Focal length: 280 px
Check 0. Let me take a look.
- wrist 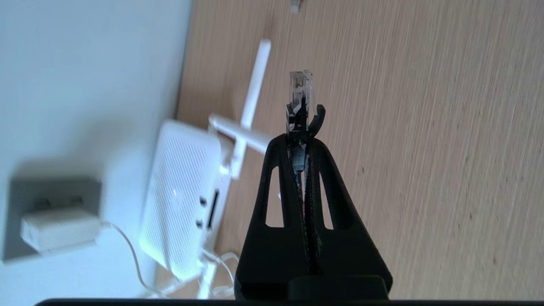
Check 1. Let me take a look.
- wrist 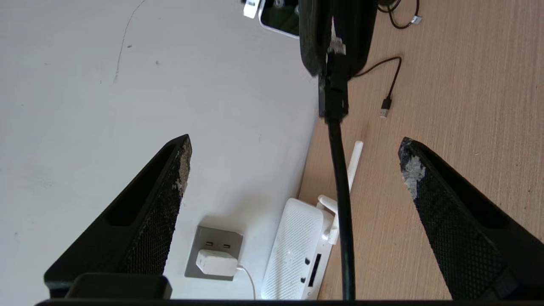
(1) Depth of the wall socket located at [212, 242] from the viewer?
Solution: Approximately 19.5 inches.
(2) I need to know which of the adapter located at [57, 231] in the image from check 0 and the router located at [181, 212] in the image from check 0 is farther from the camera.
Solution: The router.
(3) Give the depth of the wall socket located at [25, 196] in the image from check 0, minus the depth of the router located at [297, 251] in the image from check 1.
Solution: -7.3 inches.
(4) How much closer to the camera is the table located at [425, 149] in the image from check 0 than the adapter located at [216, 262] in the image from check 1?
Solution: 7.8 inches.
